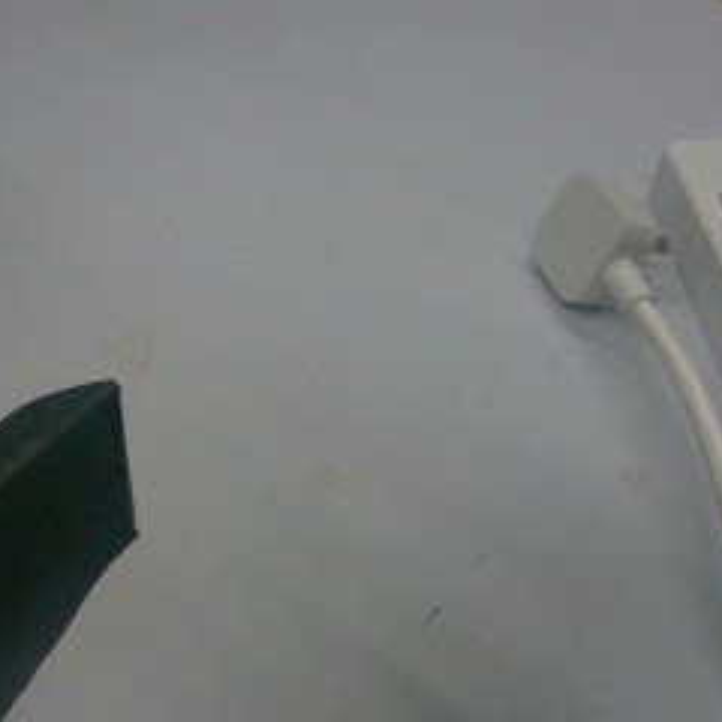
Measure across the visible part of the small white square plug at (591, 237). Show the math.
Physical size: about 3.8 cm
Edges: (551, 287), (628, 194)
Apparent size = sqrt((628 - 551)^2 + (287 - 194)^2) = 121 px
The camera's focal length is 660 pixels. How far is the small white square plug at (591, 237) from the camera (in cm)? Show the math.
Depth = focal length * physical size / apparent size = 660 * 3.8 / 121 = 20.7 cm
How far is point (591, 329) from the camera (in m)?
0.220
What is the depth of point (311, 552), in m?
0.176
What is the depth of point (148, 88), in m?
0.348
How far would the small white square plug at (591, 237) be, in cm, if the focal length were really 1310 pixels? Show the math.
Depth = focal length * physical size / apparent size = 1310 * 3.8 / 121 = 41.1 cm
